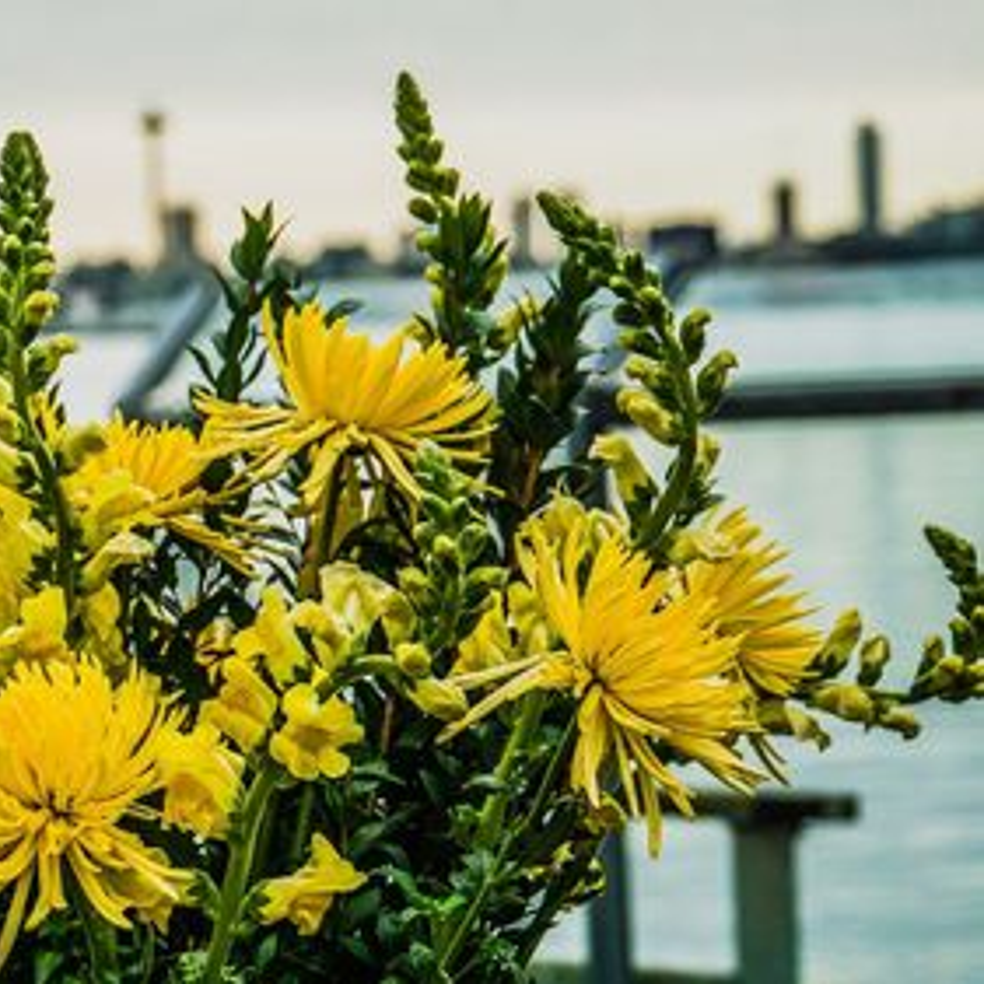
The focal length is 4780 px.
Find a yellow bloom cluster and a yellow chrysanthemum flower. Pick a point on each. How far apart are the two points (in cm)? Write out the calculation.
Yellow bloom cluster: pixel (47, 800), depth ~ 178.8 cm
Yellow chrysanthemum flower: pixel (628, 667), depth ~ 181.8 cm
Gap in the image plane ~ 22.6 cm
Depth gap = 181.8 - 178.8 = 3.0 cm
Total distance = sqrt(gap in the image plane**2 + depth gap**2) = sqrt(22.6**2 + 3.0**2) = 22.8 cm
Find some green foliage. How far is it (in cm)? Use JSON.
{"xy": [653, 372], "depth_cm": 191.9}
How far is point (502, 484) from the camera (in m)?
2.05
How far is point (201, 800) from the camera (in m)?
1.83
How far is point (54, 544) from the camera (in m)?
1.90
